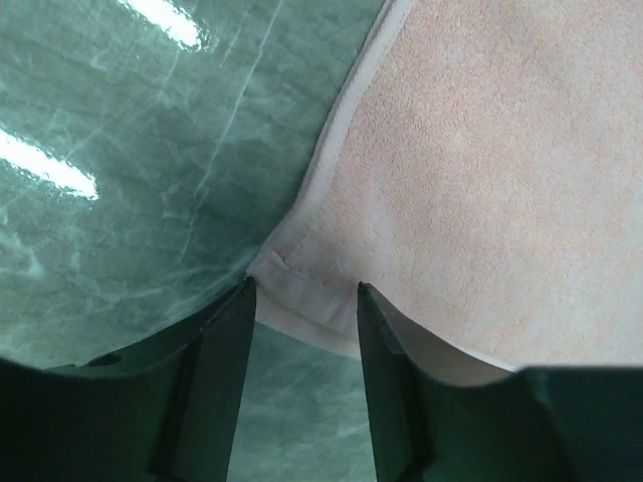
Operator: Tell me the sideways distance I'd have to cover to line up with the pink towel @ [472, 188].
Robot: right 74 mm
Operator: Compute the distance along the gripper's forward axis from the finger tips to the pink towel.
Robot: 52 mm
